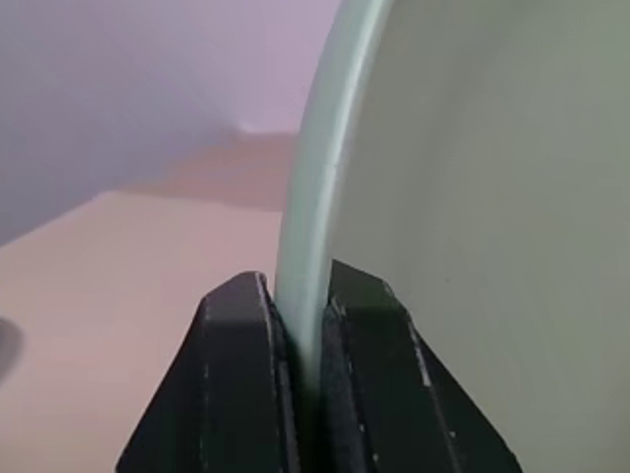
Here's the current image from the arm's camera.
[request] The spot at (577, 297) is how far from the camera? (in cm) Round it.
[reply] From where the picture was taken, the spot at (577, 297) is about 15cm away.
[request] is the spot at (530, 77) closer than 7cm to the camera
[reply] No
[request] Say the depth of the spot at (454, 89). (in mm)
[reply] The spot at (454, 89) appears at a camera distance of 120mm.
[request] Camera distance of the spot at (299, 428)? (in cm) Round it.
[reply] Measured from the camera, the spot at (299, 428) is 8cm away.
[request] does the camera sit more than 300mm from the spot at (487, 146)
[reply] No
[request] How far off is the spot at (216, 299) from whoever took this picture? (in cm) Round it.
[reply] The spot at (216, 299) appears at a camera distance of 8cm.
